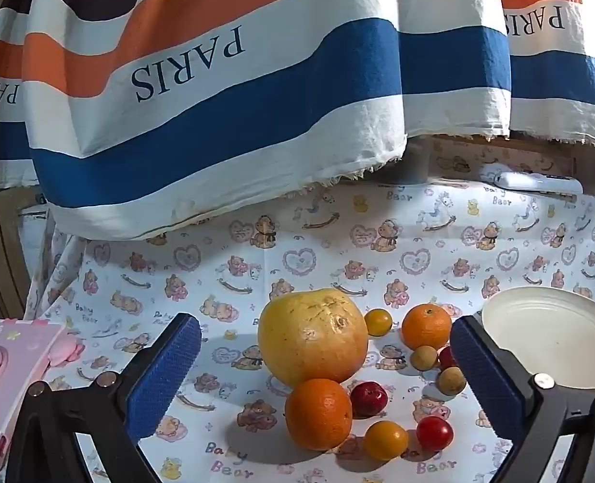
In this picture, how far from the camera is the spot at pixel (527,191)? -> It's 28.4 centimetres away.
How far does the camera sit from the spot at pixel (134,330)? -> Looks like 30.7 centimetres.
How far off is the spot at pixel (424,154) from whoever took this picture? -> 31.2 centimetres from the camera.
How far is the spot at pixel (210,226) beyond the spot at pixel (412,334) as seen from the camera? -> I'd say 7.4 centimetres.
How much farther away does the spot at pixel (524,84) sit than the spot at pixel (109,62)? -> 4.6 centimetres.
